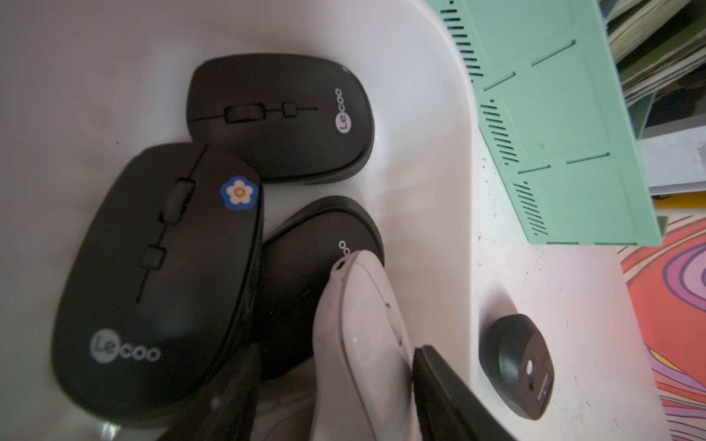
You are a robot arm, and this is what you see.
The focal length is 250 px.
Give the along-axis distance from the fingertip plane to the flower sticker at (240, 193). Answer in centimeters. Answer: approximately 2.2 centimeters
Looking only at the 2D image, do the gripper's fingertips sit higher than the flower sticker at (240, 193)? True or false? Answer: false
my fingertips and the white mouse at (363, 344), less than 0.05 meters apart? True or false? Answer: true
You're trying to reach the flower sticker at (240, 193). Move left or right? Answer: left
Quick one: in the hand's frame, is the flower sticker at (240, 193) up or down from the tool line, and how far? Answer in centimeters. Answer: 5.6 centimeters up
